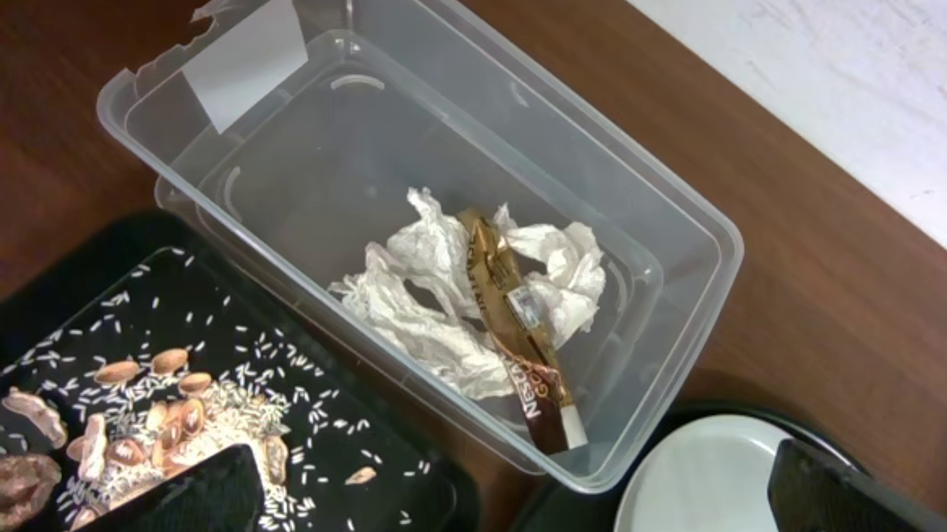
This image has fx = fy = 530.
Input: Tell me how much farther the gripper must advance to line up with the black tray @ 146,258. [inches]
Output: 9 in.
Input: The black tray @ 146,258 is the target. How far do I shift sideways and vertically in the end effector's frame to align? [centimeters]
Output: Left by 23 cm, then down by 6 cm.
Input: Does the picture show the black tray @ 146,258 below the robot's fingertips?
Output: No.
